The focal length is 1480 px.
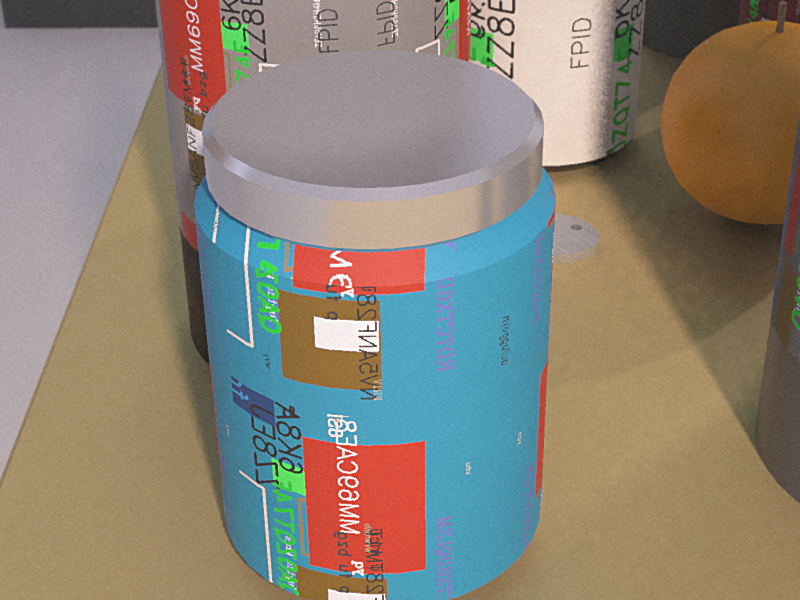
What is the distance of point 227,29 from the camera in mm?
379

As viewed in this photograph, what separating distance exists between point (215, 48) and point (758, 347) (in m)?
0.190

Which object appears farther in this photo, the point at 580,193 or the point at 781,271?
the point at 580,193

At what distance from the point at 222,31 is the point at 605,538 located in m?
0.163

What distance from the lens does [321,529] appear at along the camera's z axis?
1.119ft

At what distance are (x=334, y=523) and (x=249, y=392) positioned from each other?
3.6 cm

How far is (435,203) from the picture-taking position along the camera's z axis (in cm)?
30.0

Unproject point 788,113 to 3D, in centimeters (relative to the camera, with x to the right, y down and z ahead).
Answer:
(12.5, -6.0, 47.6)

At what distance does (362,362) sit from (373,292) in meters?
0.018

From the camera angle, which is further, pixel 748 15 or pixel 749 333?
pixel 748 15

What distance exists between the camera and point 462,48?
407mm

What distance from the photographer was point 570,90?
534 millimetres

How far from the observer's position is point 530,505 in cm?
36.4

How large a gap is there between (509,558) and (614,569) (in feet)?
0.094

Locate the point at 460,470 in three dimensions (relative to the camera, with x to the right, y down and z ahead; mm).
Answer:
(14, 39, 335)

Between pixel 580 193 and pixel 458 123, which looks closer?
pixel 458 123

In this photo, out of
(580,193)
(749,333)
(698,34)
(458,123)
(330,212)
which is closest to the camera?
(330,212)

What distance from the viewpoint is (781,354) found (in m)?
0.386

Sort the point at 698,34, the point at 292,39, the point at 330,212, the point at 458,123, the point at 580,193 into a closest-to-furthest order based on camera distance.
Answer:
the point at 330,212 < the point at 458,123 < the point at 292,39 < the point at 580,193 < the point at 698,34

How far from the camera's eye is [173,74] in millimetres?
404

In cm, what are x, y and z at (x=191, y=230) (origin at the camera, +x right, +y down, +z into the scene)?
(-6.0, -2.0, 42.8)

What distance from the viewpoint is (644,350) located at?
17.88 inches

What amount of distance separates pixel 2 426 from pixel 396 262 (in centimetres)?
176.5
